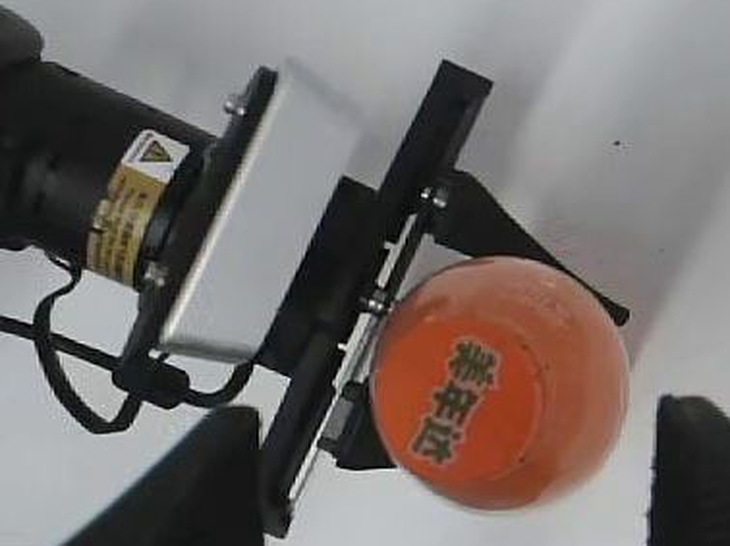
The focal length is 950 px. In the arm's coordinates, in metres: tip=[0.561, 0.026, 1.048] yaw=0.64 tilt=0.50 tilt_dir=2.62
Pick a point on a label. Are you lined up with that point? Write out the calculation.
Label: at (151, 157)
Going straight down, the gripper lands at: (506, 431)
Offset right in the image ≈ -0.122 m
Offset up in the image ≈ 0.067 m
Image right, in the arm's axes = (cos(yaw), sin(yaw)) = (cos(0.64), sin(0.64)) = (0.802, 0.597)
Image up, in the arm's axes = (-sin(yaw), cos(yaw)) = (-0.597, 0.802)
Move = offset right · image right + offset up · image up = -0.122 · (0.802, 0.597) + 0.067 · (-0.597, 0.802) = (-0.138, -0.019) m
New position = tip + move = (0.561, 0.026) + (-0.138, -0.019) = (0.423, 0.007) m
Distance to move = √((-0.138)² + (-0.019)²) = 0.139 m
Lined up (within 0.02 m)? 0.139 ≥ 0.02, so no
